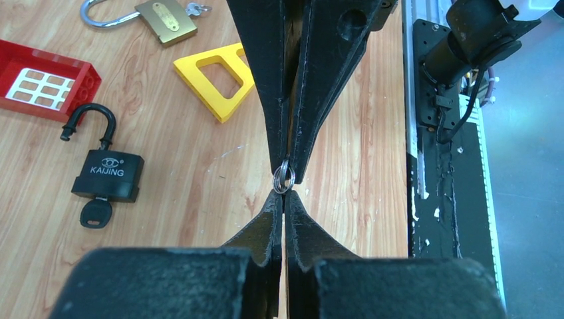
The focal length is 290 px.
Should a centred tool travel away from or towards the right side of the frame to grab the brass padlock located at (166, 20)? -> away from
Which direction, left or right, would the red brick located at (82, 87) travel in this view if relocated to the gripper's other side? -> right
